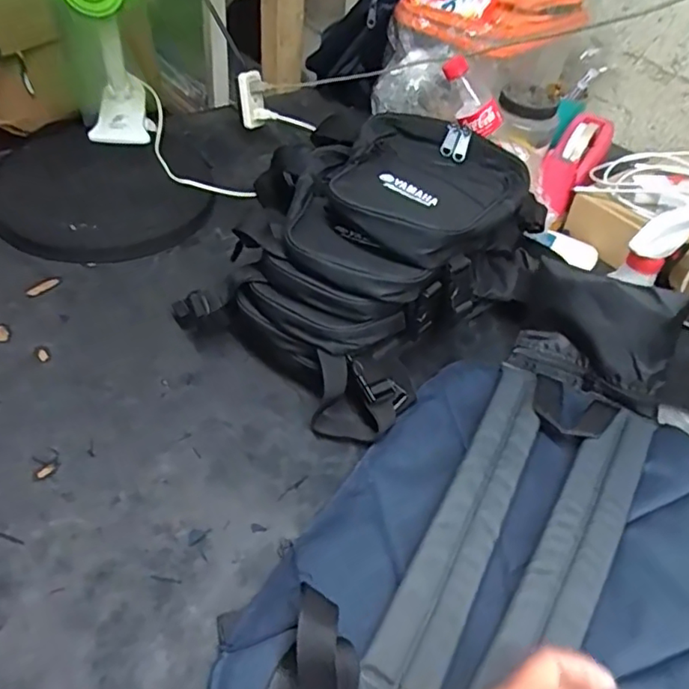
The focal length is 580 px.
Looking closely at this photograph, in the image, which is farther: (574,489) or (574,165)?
(574,165)

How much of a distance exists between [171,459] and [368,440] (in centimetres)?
17.9

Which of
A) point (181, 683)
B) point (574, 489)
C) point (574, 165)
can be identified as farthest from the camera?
point (574, 165)

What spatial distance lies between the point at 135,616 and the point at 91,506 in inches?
3.98

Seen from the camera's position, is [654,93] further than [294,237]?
Yes

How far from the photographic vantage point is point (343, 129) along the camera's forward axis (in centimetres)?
80.0

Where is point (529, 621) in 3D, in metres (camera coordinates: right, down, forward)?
(0.136, 0.203, 0.426)

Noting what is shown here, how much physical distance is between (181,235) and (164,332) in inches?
6.59

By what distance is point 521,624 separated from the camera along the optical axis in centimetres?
42.5

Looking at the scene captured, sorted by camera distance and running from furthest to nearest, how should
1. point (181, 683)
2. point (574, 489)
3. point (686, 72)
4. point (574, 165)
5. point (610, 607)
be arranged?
point (686, 72) > point (574, 165) > point (574, 489) > point (610, 607) > point (181, 683)

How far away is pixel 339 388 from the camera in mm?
551

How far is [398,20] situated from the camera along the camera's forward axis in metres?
0.883

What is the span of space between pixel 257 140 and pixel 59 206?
13.37 inches

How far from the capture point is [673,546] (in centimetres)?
47.8

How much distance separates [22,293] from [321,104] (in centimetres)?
64.0

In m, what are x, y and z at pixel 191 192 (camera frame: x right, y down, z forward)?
(-0.206, -0.204, 0.782)

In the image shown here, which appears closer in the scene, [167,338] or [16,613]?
[16,613]

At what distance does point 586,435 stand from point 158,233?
0.542m

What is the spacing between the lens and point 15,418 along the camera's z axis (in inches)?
20.93

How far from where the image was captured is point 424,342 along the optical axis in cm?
65.0

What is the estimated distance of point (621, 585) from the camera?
45.3cm

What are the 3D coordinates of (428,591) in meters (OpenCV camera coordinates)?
(0.063, 0.185, 0.436)

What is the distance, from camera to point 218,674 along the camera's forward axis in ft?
1.295
